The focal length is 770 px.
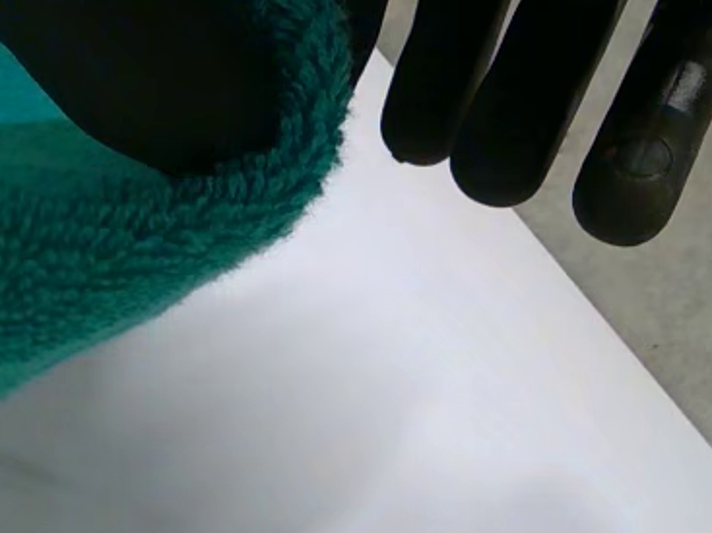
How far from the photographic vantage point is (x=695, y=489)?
22.13 inches

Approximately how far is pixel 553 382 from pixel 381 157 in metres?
0.200

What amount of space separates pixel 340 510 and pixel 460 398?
0.128 m

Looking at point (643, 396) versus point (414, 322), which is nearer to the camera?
point (414, 322)

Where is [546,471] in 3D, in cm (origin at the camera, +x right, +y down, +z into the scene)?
(10.9, 11.8, 44.0)

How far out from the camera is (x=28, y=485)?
24.8cm

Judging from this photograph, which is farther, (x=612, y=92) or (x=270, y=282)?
(x=612, y=92)

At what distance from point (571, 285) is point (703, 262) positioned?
10.8 cm

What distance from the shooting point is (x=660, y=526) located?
488mm

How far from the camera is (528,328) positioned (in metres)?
0.544

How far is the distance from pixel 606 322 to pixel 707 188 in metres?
0.140

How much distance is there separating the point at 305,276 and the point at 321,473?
11.5cm

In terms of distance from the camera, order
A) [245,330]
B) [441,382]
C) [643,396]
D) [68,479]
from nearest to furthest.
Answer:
[68,479] < [245,330] < [441,382] < [643,396]

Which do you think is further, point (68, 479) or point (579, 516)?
point (579, 516)

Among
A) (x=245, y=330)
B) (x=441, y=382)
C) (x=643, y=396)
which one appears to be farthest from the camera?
(x=643, y=396)

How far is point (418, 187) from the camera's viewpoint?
0.567 meters

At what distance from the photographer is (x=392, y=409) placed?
0.385 meters

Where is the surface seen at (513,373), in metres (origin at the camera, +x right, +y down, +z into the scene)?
(0.100, 0.067, 0.487)

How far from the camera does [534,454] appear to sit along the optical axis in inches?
17.50

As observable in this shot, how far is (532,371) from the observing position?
1.664ft

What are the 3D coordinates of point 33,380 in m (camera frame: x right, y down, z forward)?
(-0.111, 0.039, 0.271)

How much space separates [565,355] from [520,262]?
0.091 meters

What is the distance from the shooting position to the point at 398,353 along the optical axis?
41.9 cm
